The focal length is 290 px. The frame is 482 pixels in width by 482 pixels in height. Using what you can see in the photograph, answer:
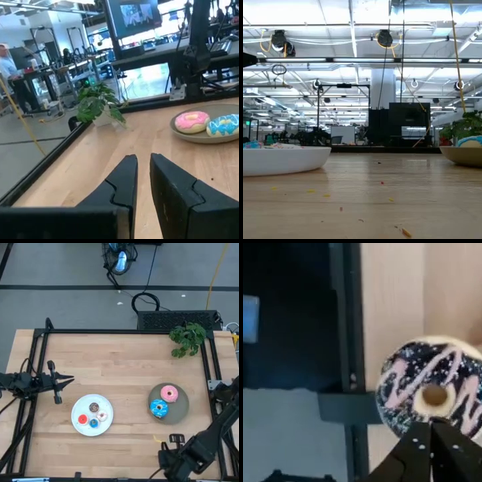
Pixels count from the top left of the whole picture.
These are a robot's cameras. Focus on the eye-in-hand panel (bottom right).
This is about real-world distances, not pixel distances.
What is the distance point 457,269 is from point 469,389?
0.269 ft

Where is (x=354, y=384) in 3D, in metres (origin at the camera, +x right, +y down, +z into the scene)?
(-0.005, 0.018, 0.232)

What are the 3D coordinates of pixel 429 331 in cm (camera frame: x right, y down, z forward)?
(4.8, -2.2, 20.3)

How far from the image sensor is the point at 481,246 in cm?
18.4

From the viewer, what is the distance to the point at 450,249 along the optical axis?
190 mm

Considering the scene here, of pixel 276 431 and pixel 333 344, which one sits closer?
pixel 333 344

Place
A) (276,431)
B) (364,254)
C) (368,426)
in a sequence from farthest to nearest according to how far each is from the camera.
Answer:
(276,431) → (368,426) → (364,254)

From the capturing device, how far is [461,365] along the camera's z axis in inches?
6.79

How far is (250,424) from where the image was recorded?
0.884 metres

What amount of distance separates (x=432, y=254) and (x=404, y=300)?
36 mm

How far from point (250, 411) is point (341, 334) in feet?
2.417

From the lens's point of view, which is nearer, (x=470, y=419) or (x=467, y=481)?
(x=467, y=481)

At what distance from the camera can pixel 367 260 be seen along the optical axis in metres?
0.210

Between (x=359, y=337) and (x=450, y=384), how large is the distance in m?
0.081

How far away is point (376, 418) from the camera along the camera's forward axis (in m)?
0.218

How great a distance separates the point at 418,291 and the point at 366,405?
0.303 feet

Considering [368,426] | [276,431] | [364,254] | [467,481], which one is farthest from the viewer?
[276,431]

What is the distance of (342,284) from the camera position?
8.71 inches

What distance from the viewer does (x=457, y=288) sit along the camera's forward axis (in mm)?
192

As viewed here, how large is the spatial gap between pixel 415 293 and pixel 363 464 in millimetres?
145

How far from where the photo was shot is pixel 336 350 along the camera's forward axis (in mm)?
239

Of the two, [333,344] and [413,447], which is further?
[333,344]

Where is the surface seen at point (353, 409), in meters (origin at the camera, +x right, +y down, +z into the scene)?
(-0.007, 0.036, 0.224)
